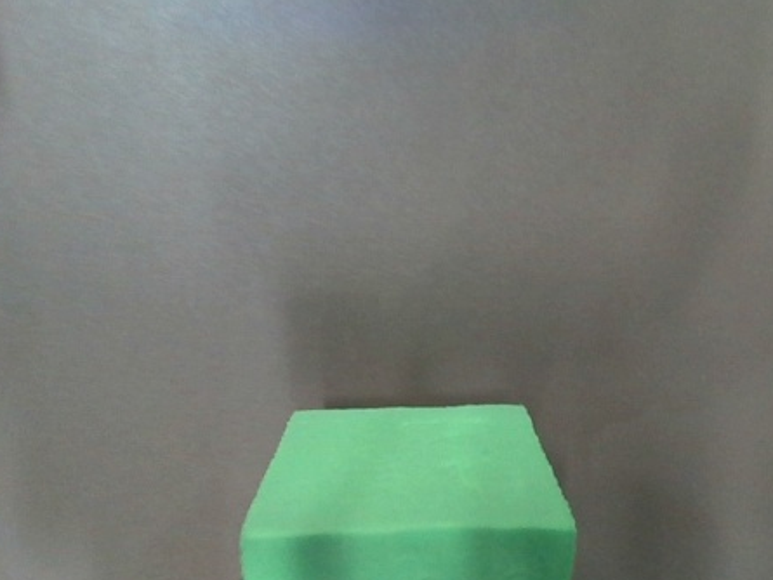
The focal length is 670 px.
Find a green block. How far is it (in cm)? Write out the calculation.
Position in the image: (407, 544)
Edges: (244, 573), (570, 573)
Span in pixels = 570 - 244 = 326 px
Actual span ≈ 5.6 cm
Depth = focal length · actual span / span in pixels = 670 · 5.6 / 326 = 11.5 cm
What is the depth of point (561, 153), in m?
0.19
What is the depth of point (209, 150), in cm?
17.7
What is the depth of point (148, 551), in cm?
19.8
